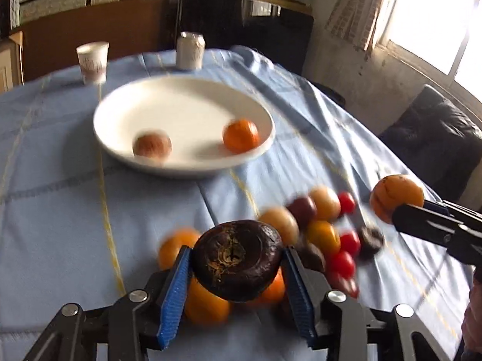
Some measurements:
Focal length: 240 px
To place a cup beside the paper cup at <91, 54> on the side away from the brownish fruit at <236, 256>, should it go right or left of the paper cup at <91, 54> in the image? left
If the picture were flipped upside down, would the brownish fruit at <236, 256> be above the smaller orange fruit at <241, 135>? yes
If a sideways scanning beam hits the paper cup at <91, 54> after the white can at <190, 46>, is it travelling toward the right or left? left
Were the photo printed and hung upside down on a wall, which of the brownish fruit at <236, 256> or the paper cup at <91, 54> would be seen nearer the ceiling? the brownish fruit
